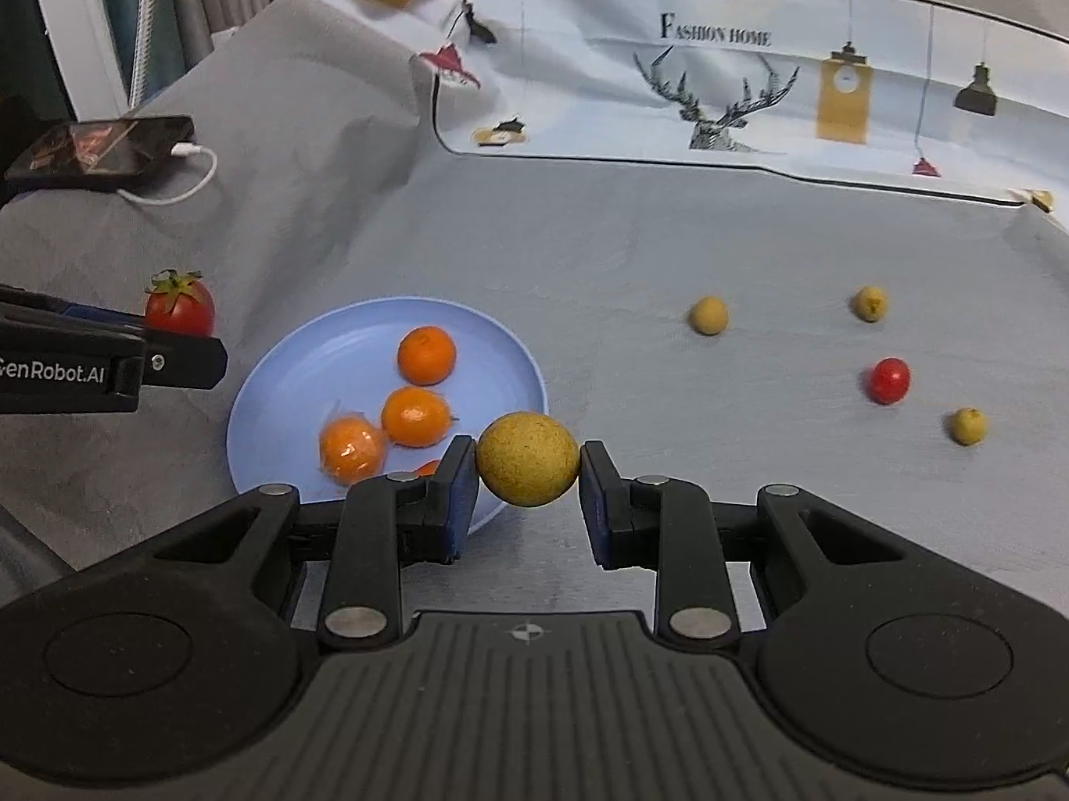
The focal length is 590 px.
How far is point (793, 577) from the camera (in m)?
0.07
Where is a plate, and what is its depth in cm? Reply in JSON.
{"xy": [278, 386], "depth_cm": 36.6}
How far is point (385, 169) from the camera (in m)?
0.52
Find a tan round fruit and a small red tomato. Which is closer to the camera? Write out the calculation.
Tan round fruit: pixel (528, 458), depth ≈ 12.8 cm
Small red tomato: pixel (889, 380), depth ≈ 34.1 cm
Compare the depths: 12.8 < 34.1
Closer: tan round fruit
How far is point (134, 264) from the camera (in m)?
0.30
